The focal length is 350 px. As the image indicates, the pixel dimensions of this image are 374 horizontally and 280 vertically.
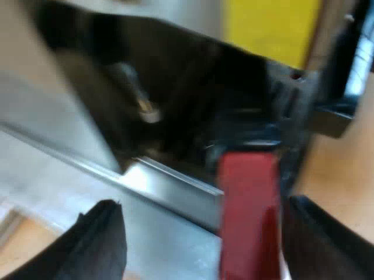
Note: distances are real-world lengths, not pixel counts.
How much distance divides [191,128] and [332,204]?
14.7 centimetres

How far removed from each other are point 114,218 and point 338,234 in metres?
0.066

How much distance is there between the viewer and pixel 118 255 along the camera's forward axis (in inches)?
4.66

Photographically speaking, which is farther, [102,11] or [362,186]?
[362,186]

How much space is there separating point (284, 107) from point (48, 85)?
0.627 feet

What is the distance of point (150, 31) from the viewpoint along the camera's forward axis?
23.5cm

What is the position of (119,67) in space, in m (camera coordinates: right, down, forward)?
(-0.044, -0.049, 0.215)

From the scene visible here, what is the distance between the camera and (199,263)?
249mm

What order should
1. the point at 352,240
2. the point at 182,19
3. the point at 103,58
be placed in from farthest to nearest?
the point at 103,58, the point at 182,19, the point at 352,240

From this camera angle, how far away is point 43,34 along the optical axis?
16.7 centimetres

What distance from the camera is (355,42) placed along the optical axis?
18.7cm

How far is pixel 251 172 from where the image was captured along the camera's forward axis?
130 millimetres

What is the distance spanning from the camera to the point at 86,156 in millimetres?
277

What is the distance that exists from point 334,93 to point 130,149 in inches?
6.22

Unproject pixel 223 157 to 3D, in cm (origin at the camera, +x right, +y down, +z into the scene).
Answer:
(1.2, 0.3, 13.3)

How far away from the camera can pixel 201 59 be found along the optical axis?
0.332 m

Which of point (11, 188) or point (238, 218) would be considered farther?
point (11, 188)
